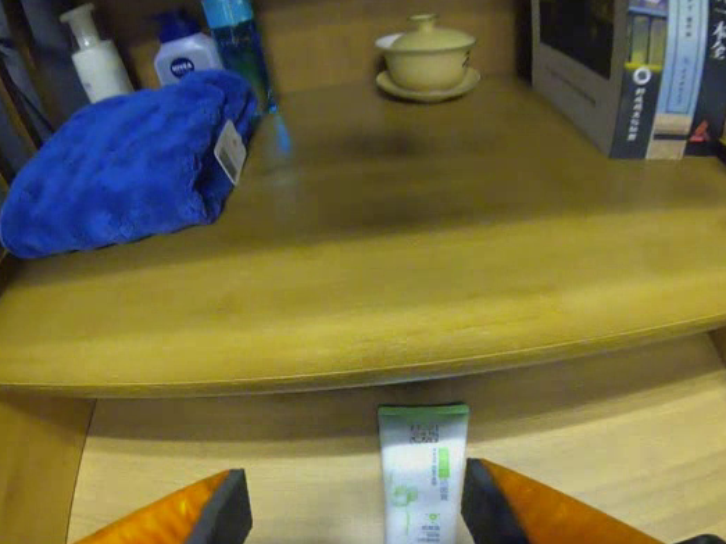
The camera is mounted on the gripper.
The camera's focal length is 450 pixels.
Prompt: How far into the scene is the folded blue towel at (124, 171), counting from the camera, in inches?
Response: 9.4 inches

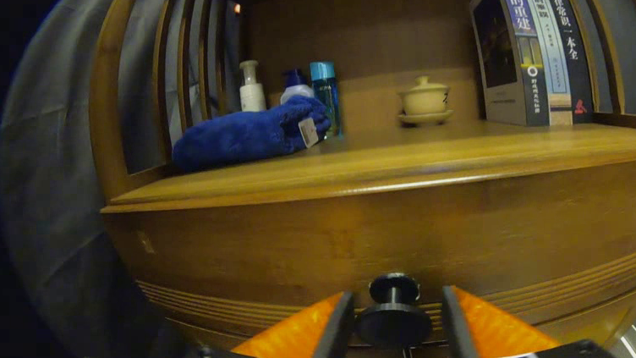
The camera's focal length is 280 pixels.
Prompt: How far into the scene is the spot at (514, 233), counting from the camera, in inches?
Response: 4.9 inches

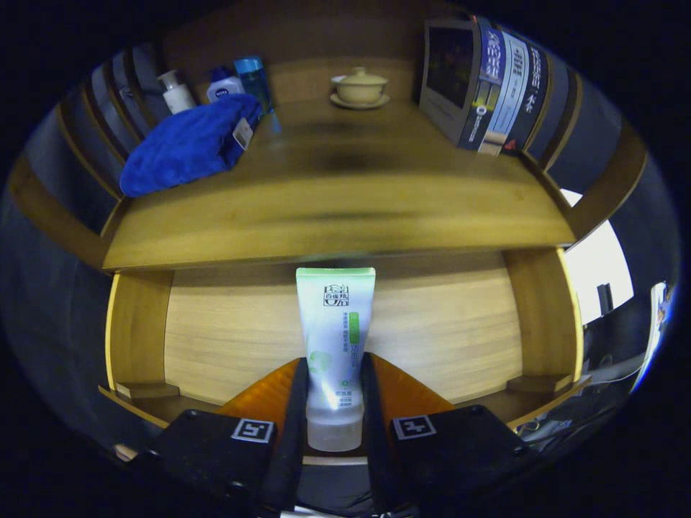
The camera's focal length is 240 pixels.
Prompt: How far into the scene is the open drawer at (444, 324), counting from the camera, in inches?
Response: 10.4 inches

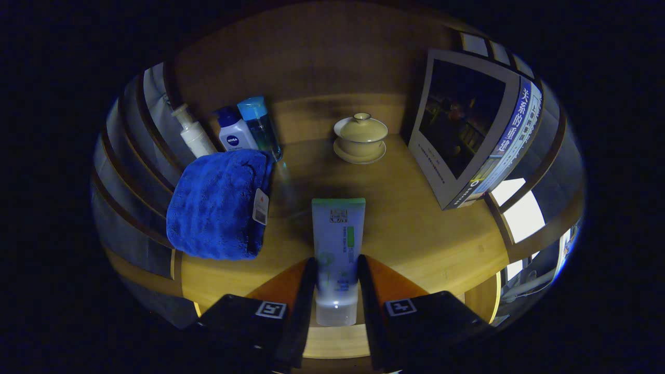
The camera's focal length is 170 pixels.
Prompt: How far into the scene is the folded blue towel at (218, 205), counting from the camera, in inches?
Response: 6.9 inches

